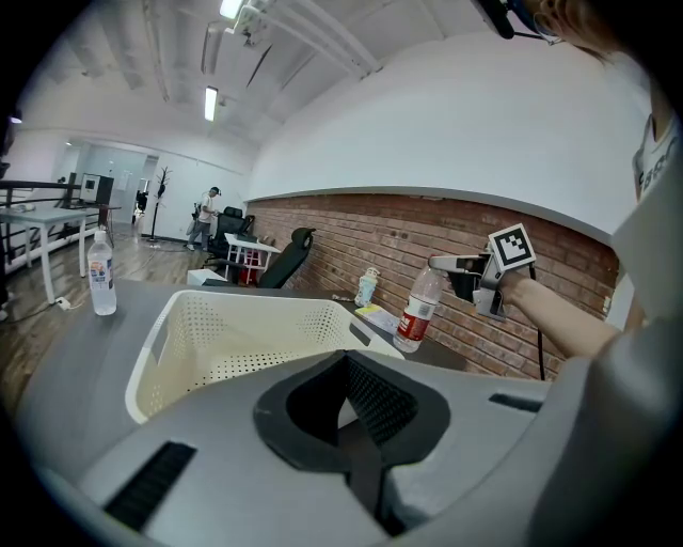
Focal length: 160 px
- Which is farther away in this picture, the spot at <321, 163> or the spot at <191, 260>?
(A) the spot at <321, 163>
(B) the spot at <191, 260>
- B
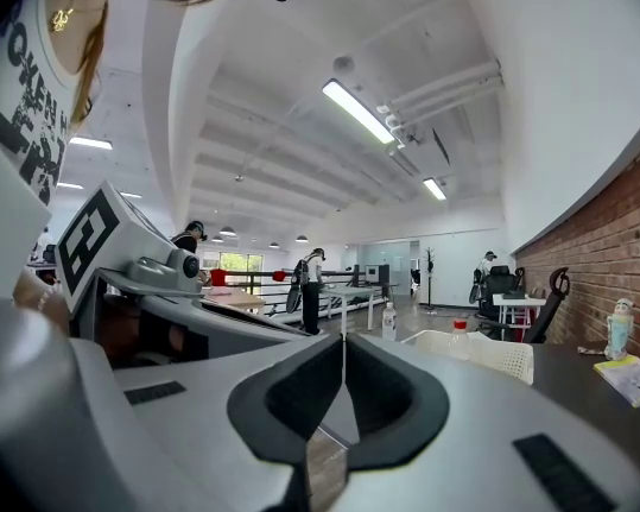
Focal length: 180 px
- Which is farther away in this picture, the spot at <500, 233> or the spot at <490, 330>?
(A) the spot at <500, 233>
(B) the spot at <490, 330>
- A
